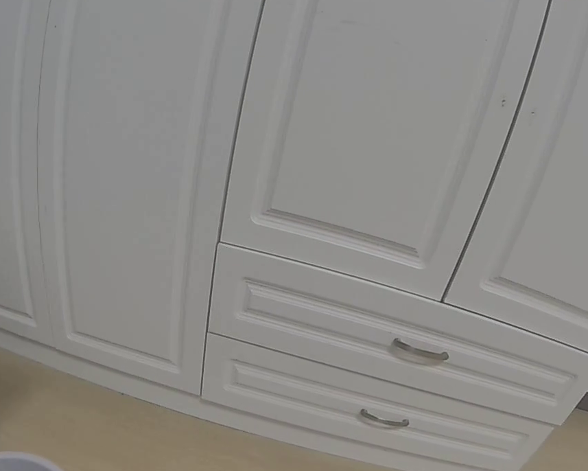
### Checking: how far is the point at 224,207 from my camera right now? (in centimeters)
~60.4 cm

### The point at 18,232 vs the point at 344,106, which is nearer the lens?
the point at 344,106

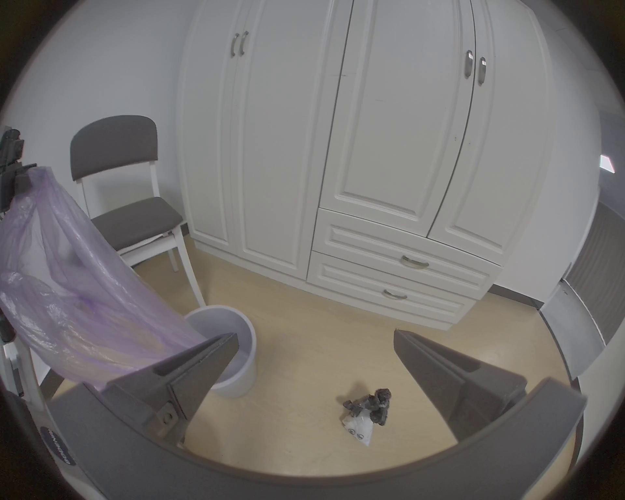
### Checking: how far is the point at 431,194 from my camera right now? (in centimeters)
~45.4 cm

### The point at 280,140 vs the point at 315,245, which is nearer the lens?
the point at 280,140

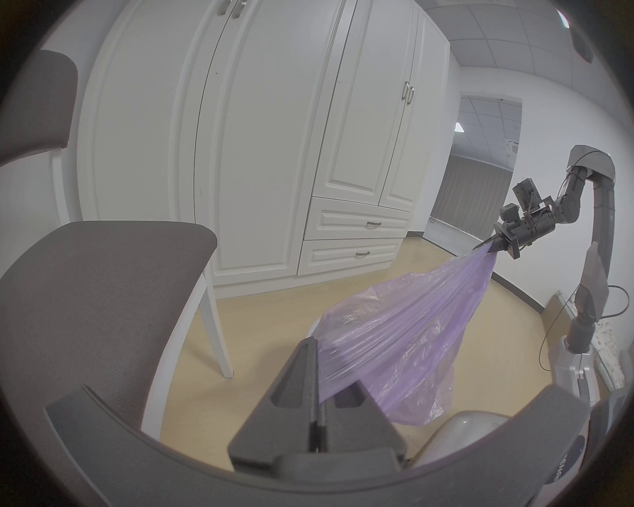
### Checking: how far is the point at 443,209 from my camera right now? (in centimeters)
~505.7 cm

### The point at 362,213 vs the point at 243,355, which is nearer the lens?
the point at 243,355

